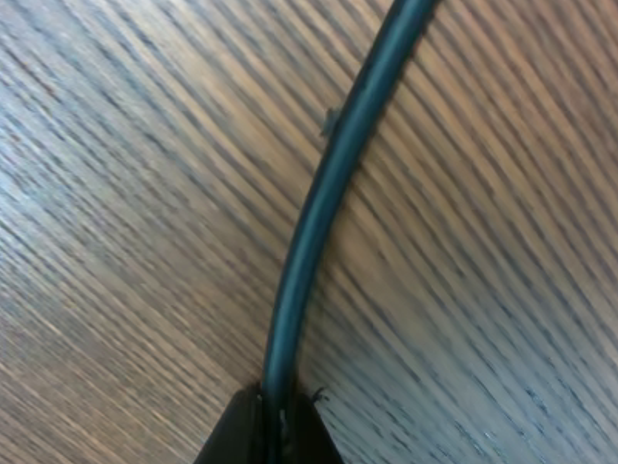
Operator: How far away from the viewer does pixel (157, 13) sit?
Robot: Around 77 millimeters.
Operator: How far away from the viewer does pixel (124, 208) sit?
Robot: Around 85 millimeters.
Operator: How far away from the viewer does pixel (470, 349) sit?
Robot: Around 95 millimeters.
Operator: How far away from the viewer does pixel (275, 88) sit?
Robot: Around 80 millimeters.
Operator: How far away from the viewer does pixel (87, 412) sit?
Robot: Around 97 millimeters.
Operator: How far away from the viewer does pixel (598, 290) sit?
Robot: Around 92 millimeters.
